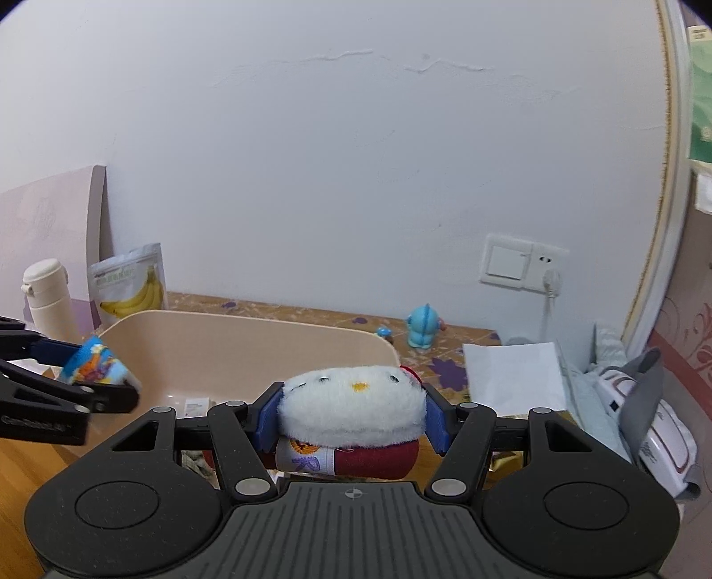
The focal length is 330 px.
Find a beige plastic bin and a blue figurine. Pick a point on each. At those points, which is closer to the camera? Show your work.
Beige plastic bin: at (181, 354), depth ≈ 33.4 cm
Blue figurine: at (423, 322), depth ≈ 48.3 cm
Comparison: 33.4 < 48.3
Closer: beige plastic bin
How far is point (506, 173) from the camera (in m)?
0.466
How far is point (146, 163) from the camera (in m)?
0.507
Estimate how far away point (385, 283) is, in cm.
57.3
